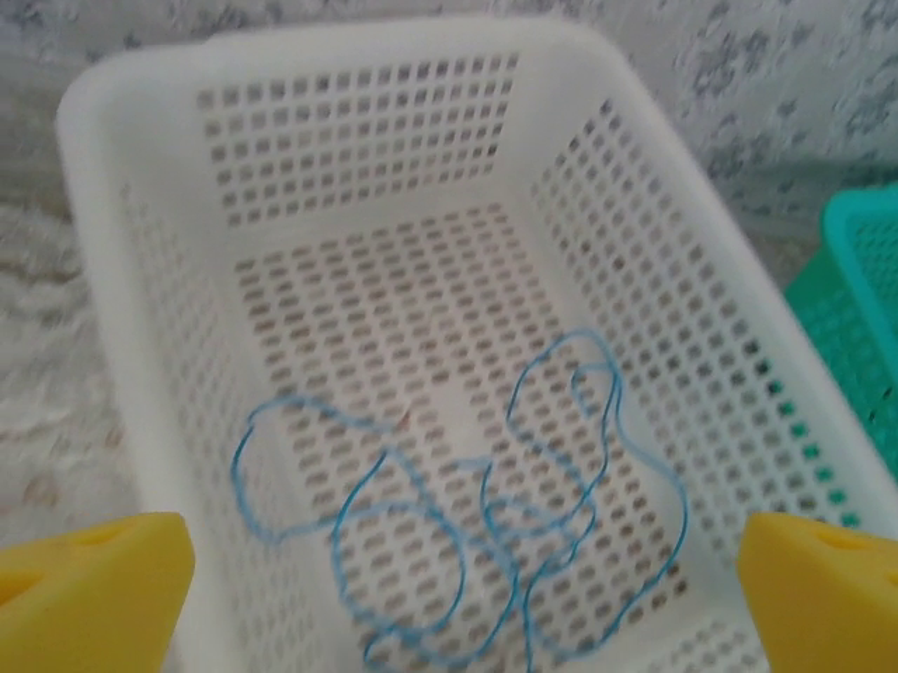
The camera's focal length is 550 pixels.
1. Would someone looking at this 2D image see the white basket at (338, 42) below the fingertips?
no
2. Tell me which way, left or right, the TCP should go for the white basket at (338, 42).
left
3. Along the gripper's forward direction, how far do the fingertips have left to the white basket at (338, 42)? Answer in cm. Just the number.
21.0
